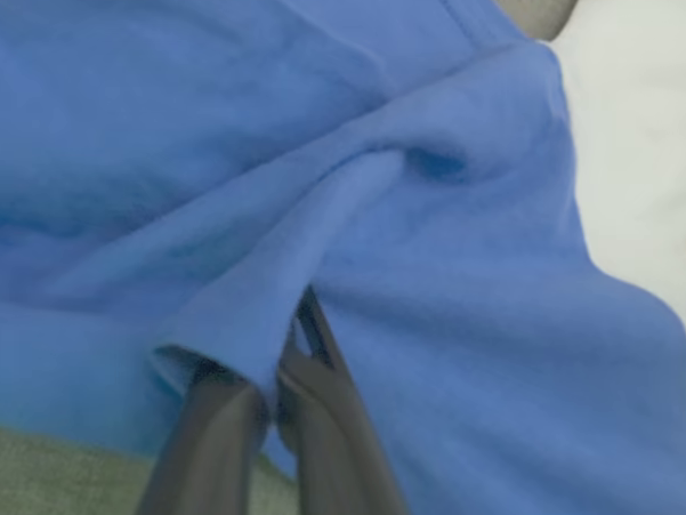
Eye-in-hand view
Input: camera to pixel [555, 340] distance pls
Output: 14.5 centimetres
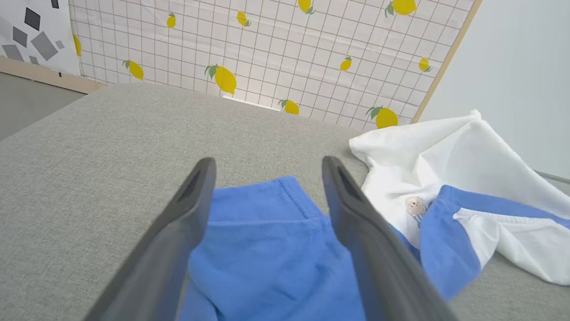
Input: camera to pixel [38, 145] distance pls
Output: 25.8 centimetres
